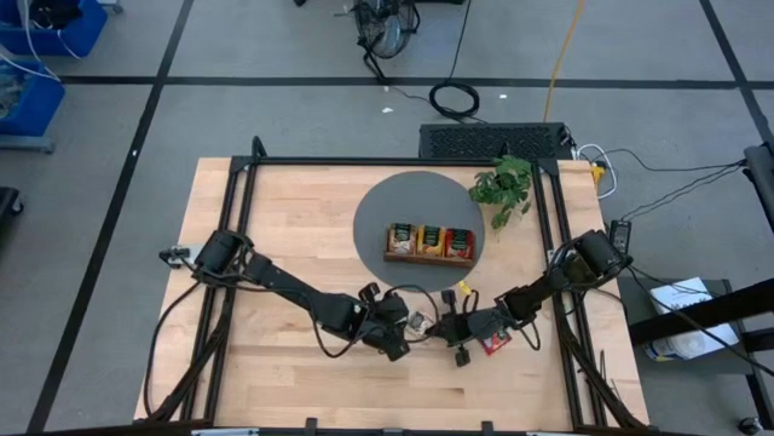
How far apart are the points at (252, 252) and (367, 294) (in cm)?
32.3
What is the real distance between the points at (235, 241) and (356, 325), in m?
0.280
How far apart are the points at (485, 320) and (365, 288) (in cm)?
28.2
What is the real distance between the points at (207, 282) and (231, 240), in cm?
28.5
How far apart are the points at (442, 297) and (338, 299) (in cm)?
30.4
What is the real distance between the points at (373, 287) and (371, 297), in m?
0.022
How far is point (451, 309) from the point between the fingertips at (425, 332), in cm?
9.5
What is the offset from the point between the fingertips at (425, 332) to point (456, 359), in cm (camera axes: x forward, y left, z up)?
-7.9, -6.6, -3.9
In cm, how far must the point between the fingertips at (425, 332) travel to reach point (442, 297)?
11.1
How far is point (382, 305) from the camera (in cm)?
85.1
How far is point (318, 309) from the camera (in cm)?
72.5
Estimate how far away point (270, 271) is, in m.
0.681
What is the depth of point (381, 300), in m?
0.859
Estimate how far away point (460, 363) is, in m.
0.896
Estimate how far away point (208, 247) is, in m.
0.682
